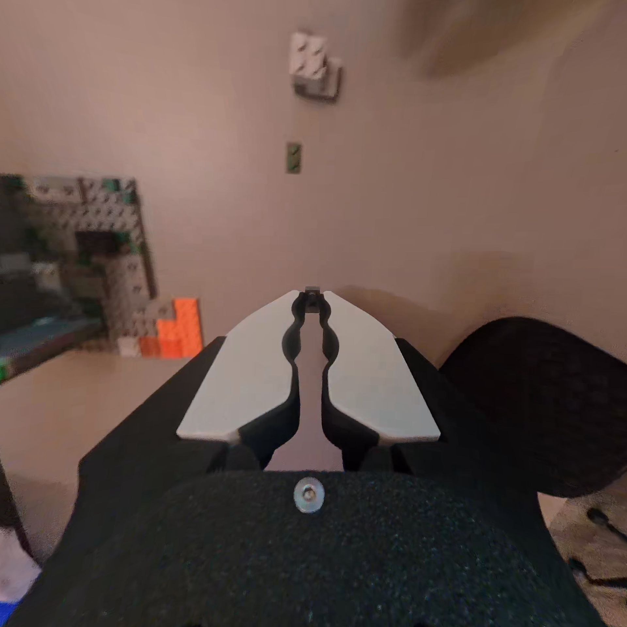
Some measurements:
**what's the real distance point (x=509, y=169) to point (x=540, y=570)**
Just about 196 millimeters.

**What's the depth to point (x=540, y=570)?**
I'd estimate 44 millimeters.

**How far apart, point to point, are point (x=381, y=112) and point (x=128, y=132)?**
Around 155 millimeters, point to point.

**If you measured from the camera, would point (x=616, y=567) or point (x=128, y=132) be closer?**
Point (x=128, y=132) is in front.

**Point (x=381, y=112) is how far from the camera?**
That's 155 millimeters.

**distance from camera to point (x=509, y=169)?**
Its depth is about 162 millimeters.

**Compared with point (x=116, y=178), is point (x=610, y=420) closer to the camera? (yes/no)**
no

